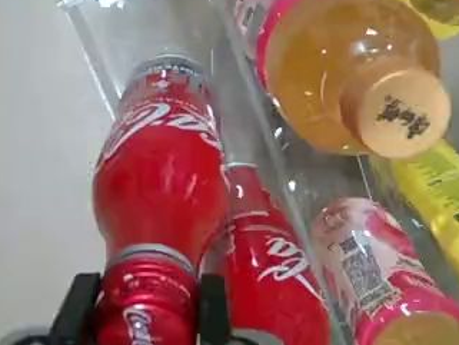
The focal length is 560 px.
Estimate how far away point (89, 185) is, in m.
0.503
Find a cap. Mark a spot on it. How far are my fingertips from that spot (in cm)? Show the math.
Where the fingertips would meet: at (151, 304), depth ≈ 15.6 cm
Cap: at (396, 105), depth ≈ 16.5 cm
Forward = object depth - fingertip depth = 16.5 - 15.6 = 0.9 cm
Right of the fingertips ≈ 7.3 cm
Down from the fingertips ≈ -5.6 cm
Total distance = √(forward² + right² + down²) = √(0.9² + 7.3² + (-5.6)²) = 9.2 cm
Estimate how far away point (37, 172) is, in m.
0.498
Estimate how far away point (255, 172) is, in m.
0.318
